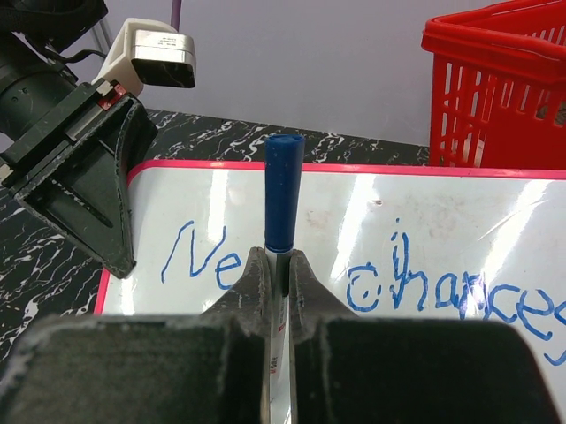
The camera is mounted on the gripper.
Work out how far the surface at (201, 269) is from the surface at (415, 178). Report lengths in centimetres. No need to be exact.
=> 15 cm
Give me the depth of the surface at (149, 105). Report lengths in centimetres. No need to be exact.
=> 86 cm
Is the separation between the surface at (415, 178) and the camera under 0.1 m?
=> no
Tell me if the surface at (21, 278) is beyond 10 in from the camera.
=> yes
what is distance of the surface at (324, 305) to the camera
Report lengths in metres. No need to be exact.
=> 0.09 m
